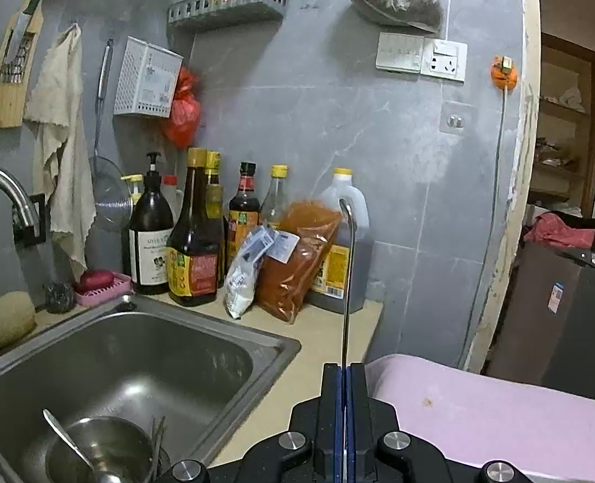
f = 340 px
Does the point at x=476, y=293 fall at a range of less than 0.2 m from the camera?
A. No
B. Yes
A
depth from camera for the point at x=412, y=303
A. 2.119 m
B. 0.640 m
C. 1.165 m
B
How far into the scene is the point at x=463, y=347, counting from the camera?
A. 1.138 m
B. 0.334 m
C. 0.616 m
C
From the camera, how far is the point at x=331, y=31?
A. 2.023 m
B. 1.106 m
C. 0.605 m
C
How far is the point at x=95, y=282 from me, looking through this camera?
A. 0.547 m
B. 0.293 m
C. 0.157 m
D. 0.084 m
A
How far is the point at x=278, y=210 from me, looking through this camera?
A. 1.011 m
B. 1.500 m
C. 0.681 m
C
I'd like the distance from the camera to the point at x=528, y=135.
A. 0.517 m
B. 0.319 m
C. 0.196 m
A
